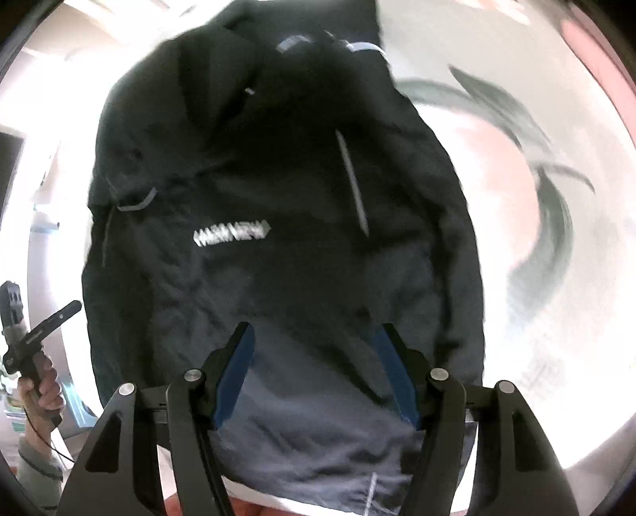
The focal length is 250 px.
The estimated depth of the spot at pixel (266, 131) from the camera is 18.3 centimeters.
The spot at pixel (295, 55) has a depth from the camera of 14.7 centimeters.
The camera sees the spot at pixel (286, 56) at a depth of 14.8 centimeters.
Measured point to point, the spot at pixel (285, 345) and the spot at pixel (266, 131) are 17.3 centimeters apart.
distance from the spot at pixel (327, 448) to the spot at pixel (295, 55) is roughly 32.3 centimeters
